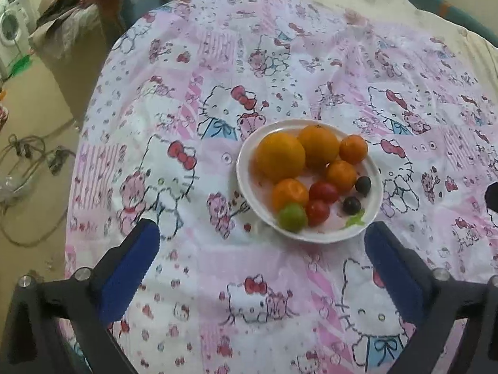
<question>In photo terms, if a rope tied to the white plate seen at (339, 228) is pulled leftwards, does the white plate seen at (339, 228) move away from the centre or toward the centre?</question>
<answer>toward the centre</answer>
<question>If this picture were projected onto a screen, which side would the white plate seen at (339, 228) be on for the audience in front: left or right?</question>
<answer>right</answer>
